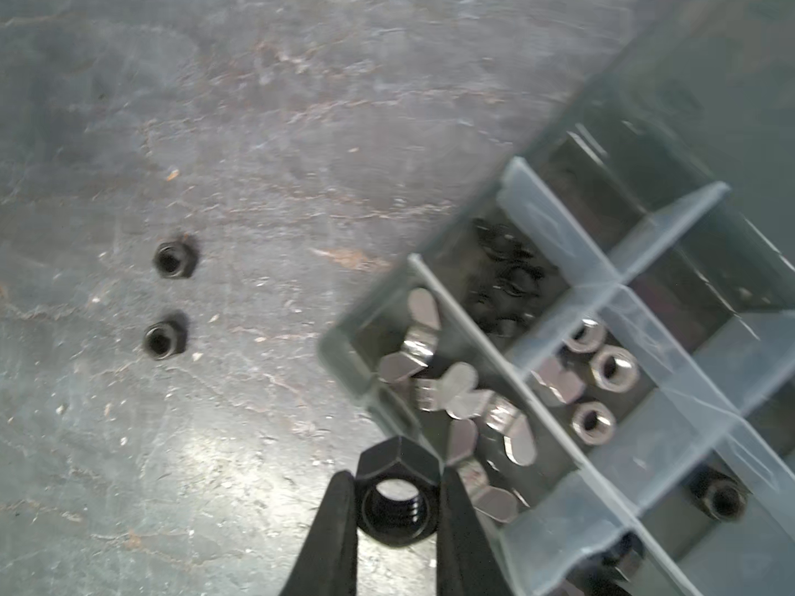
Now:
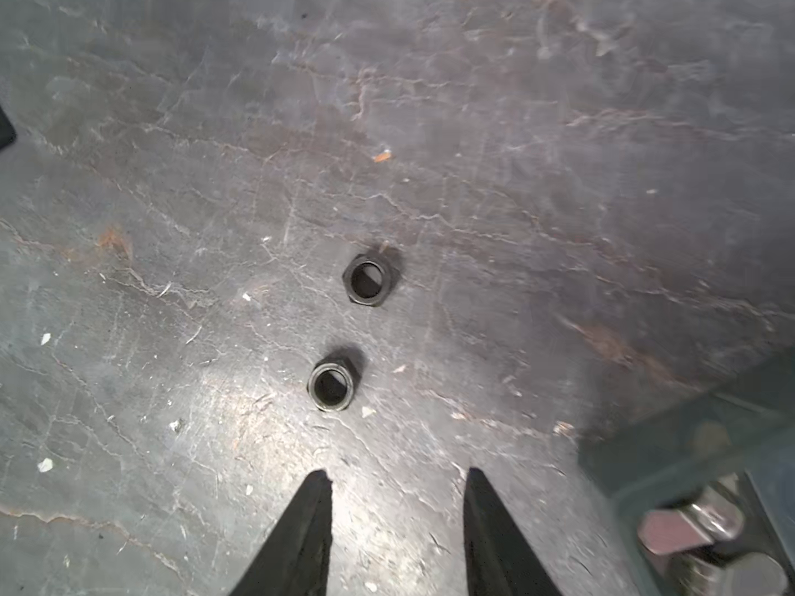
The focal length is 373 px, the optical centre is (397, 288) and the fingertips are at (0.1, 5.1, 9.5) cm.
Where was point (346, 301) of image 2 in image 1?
[164, 280]
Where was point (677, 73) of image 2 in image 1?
[351, 71]
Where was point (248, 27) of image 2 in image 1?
[64, 114]
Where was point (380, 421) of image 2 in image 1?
[207, 360]
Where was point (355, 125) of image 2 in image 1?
[150, 159]
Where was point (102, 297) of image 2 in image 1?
out of view
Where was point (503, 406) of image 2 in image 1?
[289, 322]
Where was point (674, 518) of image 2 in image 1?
[399, 357]
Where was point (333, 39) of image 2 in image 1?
[123, 106]
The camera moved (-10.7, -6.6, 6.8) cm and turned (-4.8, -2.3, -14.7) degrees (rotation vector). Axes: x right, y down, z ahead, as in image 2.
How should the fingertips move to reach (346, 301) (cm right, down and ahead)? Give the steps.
Same point in image 1: (164, 280)
Lens distortion: small
Without the rotation = (164, 280) rotated by (4.8, 2.3, 14.7) degrees = (195, 193)
Disparity in x = 195 − 346 = -151 px
Pixels from centre = 195 − 397 = -202 px
Depth = (focal length × move right − pixels from centre × move ahead) / disparity = (373 × (-10.7) − (-202) × 6.8) / (-151) = (-3991.1 − (-1373.6)) / (-151) = -2617.5 / (-151) = 17.3 cm
Right of the camera = (x − centre x) × depth / focal length = (346 − 397) × 17.3 / 373 = -2.4 cm
Down from the camera = (y − centre y) × depth / focal length = (301 − 288) × 17.3 / 373 = 0.6 cm
From the fingertips = (right, down, depth) − fingertips = (-2.4, 0.6, 17.3) − (0.1, 5.1, 9.5) = (-2.5, -4.5, 7.8) cm
If I closed now, would that point be between the fingertips? no
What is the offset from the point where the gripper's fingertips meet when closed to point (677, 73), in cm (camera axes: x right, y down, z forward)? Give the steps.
Same point in image 1: (351, 71)
Lens distortion: small
Without the rotation = (351, 71) rotated by (4.8, 2.3, 14.7) degrees = (428, 25)
Disparity in x = 428 − 677 = -249 px
Pixels from centre = 428 − 397 = 31 px
Depth = (focal length × move right − pixels from centre × move ahead) / disparity = (373 × (-10.7) − 31 × 6.8) / (-249) = (-3991.1 − 210.8) / (-249) = -4201.9 / (-249) = 16.9 cm
Right of the camera ≈ 12.7 cm
Down from the camera ≈ -9.1 cm
From the fingertips = (right, down, depth) − fingertips = (12.7, -9.1, 16.9) − (0.1, 5.1, 9.5) = (12.6, -14.2, 7.4) cm
If I closed now, would that point be between the fingertips? no
